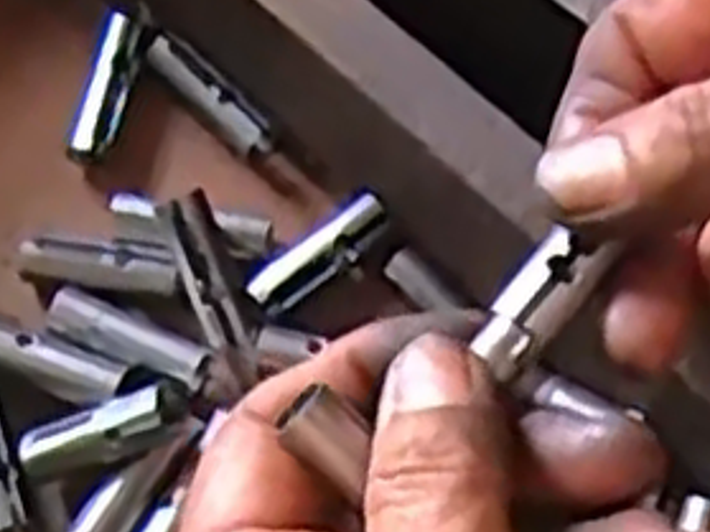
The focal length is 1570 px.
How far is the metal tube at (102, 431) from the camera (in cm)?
33.6
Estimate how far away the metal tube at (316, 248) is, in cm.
35.9
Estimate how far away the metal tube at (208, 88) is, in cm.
37.4
